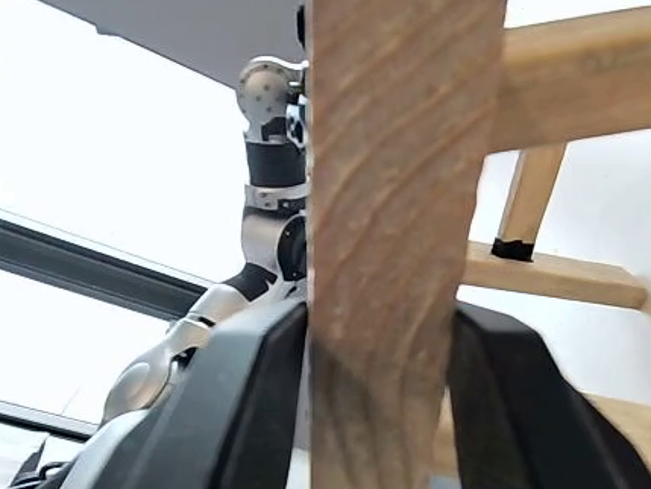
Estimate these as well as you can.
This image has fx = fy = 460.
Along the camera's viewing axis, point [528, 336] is 7.2 centimeters out.
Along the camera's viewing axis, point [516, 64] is 8.6 centimeters out.
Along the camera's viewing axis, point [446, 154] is 8.1 centimeters out.
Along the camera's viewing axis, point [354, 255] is 8.4 centimeters out.
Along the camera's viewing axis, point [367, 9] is 7.8 centimeters out.
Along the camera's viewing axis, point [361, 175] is 8.2 centimeters out.
